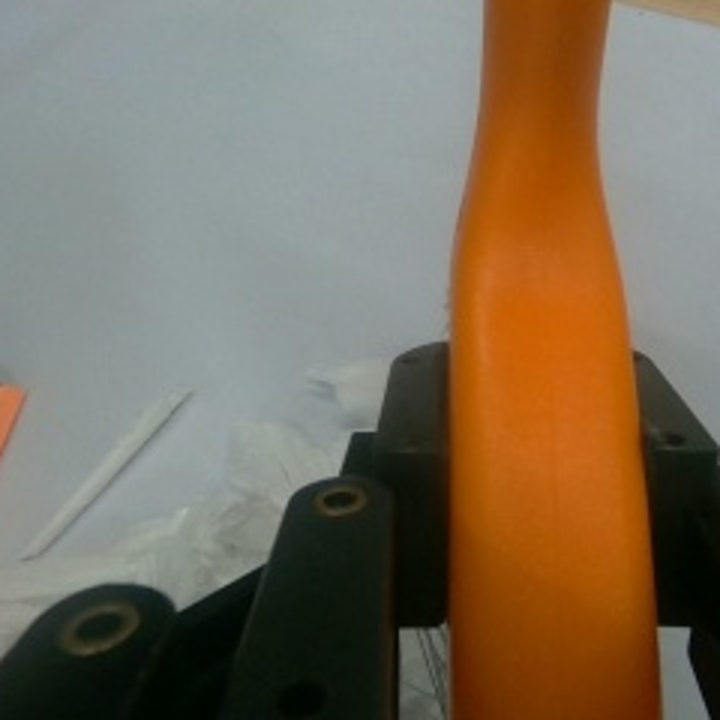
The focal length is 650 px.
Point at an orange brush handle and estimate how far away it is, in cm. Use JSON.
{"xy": [553, 619], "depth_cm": 6.9}
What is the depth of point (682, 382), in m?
0.170
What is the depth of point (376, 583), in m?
0.059
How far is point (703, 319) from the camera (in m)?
0.179
